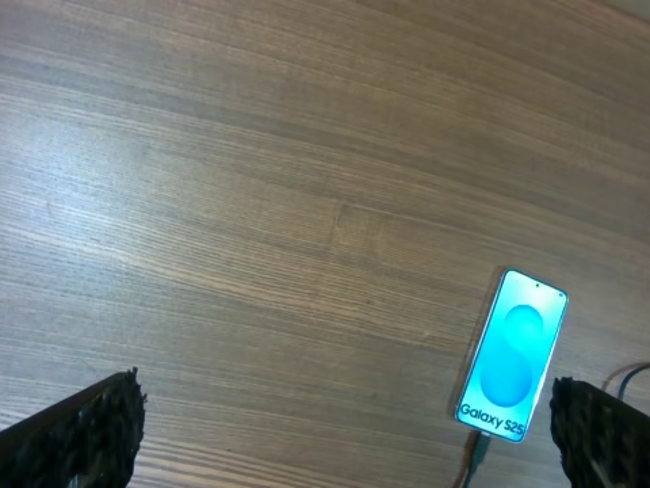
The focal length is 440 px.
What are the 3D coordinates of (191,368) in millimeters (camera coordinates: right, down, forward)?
(-107, 100, 361)

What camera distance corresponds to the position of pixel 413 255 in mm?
392

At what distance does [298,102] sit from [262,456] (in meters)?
0.301

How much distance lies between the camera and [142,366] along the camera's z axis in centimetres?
35.6

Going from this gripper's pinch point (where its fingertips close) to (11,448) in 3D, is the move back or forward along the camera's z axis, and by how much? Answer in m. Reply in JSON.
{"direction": "back", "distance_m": 0.030}

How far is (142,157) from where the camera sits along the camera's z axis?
371 millimetres

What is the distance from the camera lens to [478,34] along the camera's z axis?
41.9 cm

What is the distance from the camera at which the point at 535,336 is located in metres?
0.392

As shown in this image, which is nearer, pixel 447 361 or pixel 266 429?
pixel 266 429

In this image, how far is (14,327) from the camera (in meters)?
0.348

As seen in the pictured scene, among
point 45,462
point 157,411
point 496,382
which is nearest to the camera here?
point 45,462

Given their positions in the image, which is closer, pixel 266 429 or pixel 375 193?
pixel 266 429

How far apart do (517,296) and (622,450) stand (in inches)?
13.61

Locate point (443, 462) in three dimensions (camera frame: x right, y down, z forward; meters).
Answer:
(0.105, 0.193, 0.379)

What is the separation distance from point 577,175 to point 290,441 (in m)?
0.368

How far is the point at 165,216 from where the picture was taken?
0.369 meters

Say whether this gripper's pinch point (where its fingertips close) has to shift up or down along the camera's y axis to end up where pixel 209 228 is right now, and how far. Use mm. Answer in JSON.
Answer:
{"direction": "up", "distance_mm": 47}

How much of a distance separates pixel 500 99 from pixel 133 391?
421mm

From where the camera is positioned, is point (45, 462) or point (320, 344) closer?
point (45, 462)

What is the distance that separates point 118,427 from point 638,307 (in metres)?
0.484

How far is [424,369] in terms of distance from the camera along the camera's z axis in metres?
0.384

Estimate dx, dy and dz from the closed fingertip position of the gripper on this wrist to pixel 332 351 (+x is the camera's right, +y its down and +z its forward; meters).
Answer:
(0.001, 0.058, 0.280)

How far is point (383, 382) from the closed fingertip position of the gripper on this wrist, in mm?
300

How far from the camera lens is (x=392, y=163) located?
0.397 meters

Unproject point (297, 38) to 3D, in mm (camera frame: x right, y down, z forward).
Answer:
(-24, -184, 396)

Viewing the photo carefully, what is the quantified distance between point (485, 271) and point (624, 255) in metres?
0.155

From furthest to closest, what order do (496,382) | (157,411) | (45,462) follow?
(496,382) → (157,411) → (45,462)
